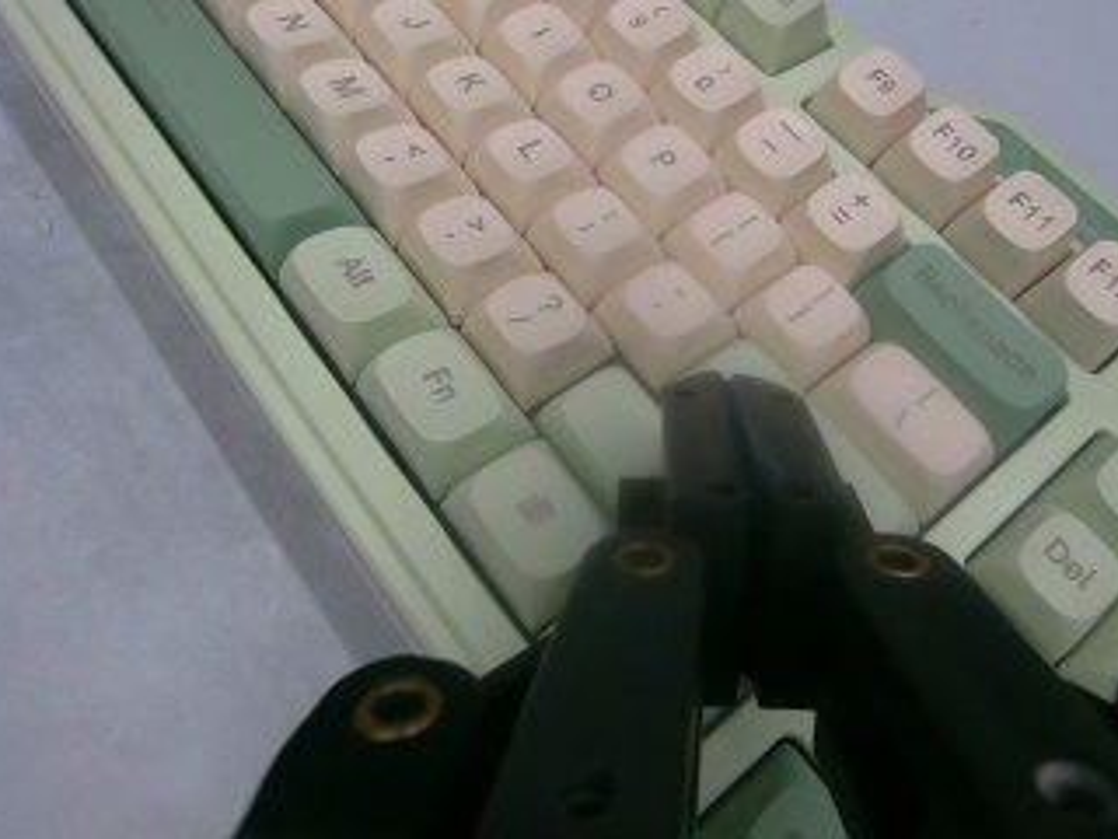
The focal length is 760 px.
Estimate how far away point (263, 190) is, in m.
0.120
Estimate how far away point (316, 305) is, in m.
0.113
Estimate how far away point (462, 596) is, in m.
0.103
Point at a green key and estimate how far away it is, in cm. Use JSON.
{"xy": [239, 145], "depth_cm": 12.3}
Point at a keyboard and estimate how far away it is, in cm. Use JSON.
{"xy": [497, 211], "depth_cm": 13.1}
